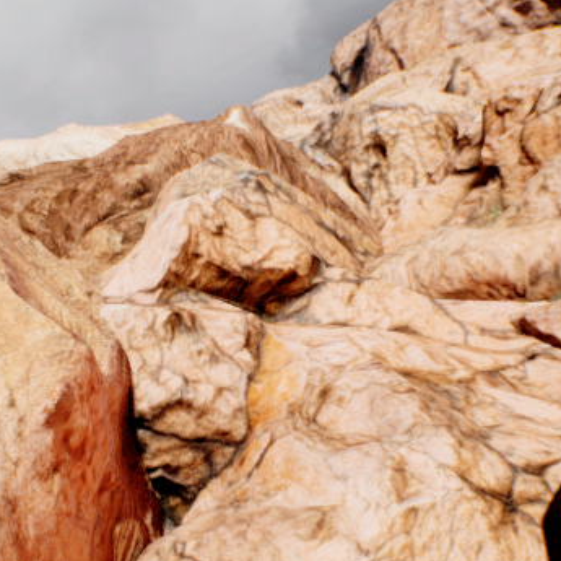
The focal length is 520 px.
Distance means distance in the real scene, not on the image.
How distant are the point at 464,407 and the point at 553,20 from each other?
93.7m

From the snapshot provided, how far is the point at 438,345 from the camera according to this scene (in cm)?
1355

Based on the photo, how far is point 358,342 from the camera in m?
12.8

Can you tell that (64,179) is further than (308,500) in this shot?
Yes

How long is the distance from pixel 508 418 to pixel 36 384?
360 inches

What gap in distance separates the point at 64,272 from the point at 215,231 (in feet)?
14.6

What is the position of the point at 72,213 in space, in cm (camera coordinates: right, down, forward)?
(-857, -269, 2089)

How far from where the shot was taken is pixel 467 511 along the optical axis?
29.0ft

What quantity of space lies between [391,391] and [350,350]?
175 centimetres

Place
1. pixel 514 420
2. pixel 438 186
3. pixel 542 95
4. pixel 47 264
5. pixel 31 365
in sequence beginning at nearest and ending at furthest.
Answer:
pixel 31 365
pixel 514 420
pixel 47 264
pixel 542 95
pixel 438 186

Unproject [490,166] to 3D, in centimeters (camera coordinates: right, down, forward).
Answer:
(1263, -668, 3636)

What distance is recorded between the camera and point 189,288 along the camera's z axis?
47.6 ft

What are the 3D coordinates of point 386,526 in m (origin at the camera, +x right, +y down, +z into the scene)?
(1.76, 4.16, 8.61)

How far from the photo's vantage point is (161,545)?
9.76 m

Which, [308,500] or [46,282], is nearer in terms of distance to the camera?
[308,500]

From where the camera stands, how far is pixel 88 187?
21269mm

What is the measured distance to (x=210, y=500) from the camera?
1227 cm

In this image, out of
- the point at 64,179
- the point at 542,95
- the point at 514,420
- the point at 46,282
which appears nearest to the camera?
the point at 514,420

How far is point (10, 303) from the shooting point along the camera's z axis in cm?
803

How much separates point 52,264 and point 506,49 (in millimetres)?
64807

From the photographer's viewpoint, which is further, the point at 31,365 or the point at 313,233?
the point at 313,233

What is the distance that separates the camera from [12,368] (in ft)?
22.8

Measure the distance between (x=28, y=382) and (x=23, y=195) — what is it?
1644cm
